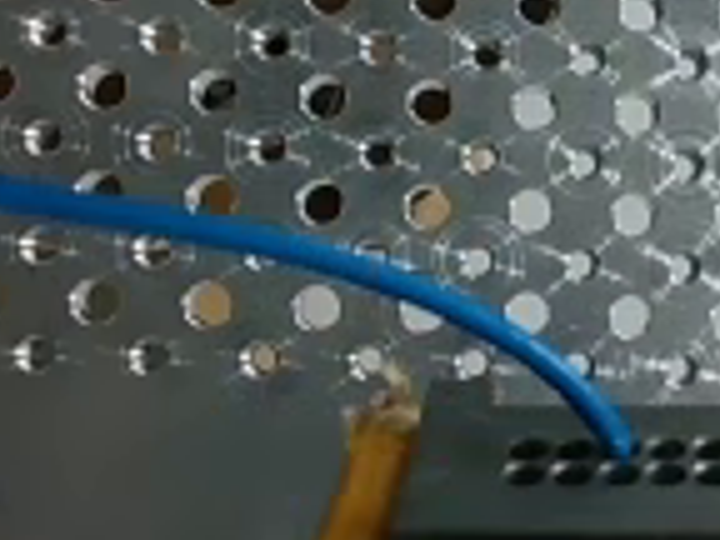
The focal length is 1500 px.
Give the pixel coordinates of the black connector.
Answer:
[672,512]

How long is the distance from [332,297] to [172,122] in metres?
0.04

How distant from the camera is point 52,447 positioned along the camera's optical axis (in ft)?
0.96

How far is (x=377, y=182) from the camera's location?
29.0cm

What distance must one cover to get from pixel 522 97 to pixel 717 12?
0.137ft

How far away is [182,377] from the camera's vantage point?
292 mm

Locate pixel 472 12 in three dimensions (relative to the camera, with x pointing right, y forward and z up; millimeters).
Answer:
(21, 289, 49)

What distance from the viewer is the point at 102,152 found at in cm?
29.4

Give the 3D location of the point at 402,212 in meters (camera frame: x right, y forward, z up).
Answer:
(0.008, 0.289, 0.011)

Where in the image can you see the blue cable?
(72, 207)

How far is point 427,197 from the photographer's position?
292mm

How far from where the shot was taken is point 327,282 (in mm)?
295

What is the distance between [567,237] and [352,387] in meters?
0.05

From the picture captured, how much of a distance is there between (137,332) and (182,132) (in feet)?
0.12

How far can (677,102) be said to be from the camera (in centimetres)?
28.6

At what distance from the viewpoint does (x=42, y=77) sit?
29.4 centimetres
